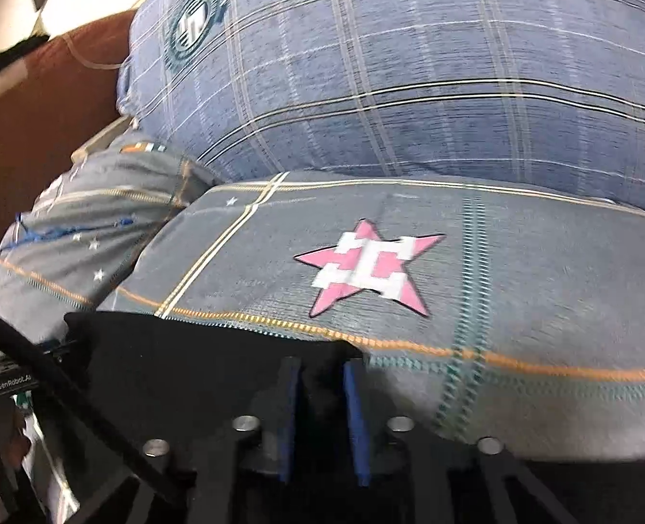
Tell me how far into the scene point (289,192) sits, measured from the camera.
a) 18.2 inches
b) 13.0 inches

b) 13.0 inches

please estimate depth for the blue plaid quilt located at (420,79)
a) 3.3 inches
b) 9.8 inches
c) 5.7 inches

b) 9.8 inches

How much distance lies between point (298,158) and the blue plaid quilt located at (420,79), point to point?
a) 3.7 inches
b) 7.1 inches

b) 7.1 inches

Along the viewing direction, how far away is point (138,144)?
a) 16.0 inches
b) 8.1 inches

a) 16.0 inches

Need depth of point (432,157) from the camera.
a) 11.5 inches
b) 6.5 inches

a) 11.5 inches

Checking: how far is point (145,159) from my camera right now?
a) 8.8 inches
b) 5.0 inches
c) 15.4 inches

c) 15.4 inches

